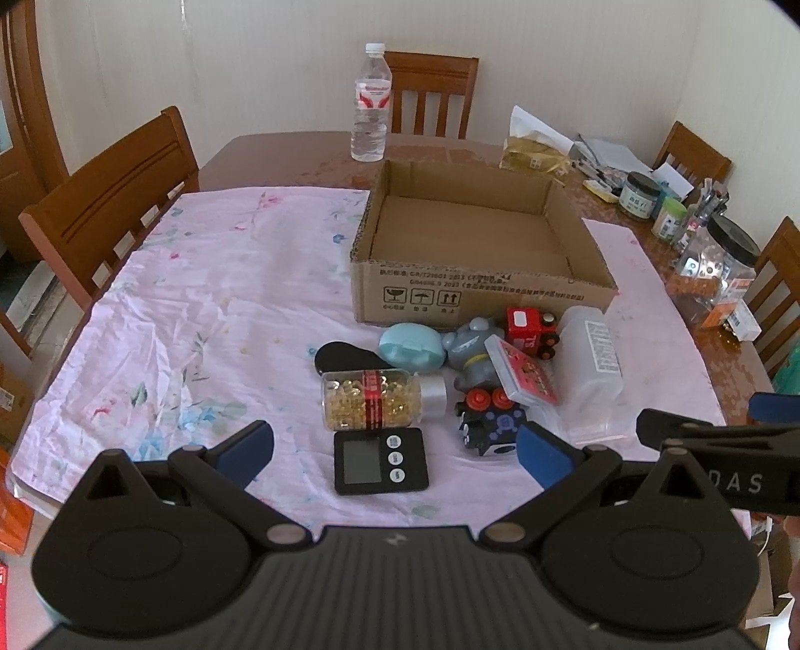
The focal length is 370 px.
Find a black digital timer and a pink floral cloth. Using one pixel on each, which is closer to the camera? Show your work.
Black digital timer: pixel (379, 461), depth ≈ 26.6 cm
Pink floral cloth: pixel (204, 337), depth ≈ 33.3 cm
Depths: 26.6 < 33.3
Closer: black digital timer
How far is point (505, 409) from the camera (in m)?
0.279
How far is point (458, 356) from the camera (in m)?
0.307
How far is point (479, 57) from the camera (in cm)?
105.0
